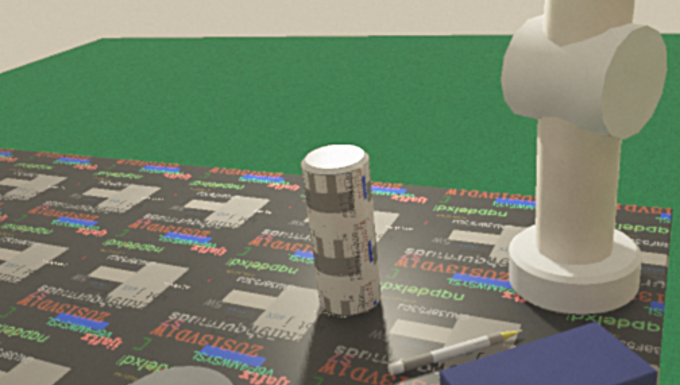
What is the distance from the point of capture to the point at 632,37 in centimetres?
46.8

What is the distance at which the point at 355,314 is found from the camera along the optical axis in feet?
1.877

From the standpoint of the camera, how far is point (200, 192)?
0.848 metres

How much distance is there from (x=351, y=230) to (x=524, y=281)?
14.7 centimetres

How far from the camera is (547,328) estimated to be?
53.7 centimetres

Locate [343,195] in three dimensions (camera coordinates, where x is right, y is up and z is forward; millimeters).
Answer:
(3, -2, 528)

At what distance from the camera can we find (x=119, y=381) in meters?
0.528

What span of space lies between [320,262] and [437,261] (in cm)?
13.4

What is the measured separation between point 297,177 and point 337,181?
341 mm

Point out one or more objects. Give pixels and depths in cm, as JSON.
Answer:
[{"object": "pen", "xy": [449, 351], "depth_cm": 51.2}]

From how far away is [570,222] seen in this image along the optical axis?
0.537 metres

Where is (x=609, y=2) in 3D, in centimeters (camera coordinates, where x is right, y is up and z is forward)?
(17.9, 12.6, 47.0)

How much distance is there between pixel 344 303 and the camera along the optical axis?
22.35 inches

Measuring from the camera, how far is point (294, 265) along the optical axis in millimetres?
664
